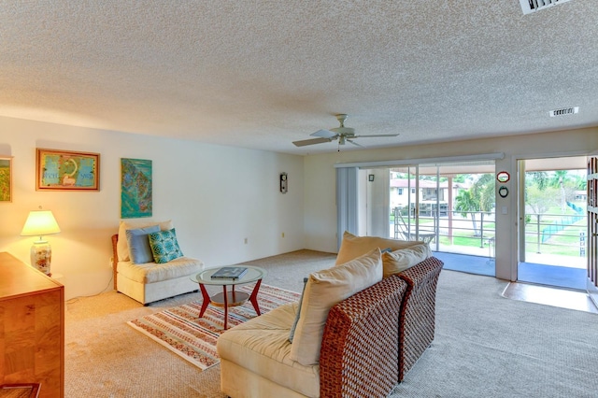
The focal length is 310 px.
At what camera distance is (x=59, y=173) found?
4.01m

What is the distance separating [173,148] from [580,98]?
5.27 metres

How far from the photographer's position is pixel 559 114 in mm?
3598

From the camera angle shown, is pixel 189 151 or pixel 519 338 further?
pixel 189 151

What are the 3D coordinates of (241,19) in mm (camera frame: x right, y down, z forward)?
(-302, -945, 1639)

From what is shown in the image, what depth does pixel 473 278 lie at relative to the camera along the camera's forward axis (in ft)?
16.6

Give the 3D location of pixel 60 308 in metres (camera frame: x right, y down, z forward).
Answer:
(-1.29, 0.59, 1.68)

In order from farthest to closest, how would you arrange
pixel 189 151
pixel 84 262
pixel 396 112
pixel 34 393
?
1. pixel 189 151
2. pixel 84 262
3. pixel 396 112
4. pixel 34 393

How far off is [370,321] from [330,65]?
1743 millimetres

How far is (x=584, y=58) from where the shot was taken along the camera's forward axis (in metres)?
2.15

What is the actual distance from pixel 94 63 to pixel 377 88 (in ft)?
7.15

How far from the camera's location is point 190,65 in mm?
2217

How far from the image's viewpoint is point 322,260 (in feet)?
21.0

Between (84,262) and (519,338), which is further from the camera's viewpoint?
(84,262)

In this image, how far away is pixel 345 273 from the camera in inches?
74.0

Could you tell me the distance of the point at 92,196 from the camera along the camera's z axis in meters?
4.31

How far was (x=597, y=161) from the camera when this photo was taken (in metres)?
4.06

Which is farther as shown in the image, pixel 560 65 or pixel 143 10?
pixel 560 65

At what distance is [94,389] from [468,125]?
490cm

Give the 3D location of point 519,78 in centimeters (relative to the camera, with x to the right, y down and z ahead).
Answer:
(179, -97, 253)

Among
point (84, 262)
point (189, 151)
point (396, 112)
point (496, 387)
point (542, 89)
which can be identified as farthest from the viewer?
point (189, 151)

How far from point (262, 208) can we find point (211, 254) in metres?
1.48

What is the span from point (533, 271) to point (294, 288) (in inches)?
170
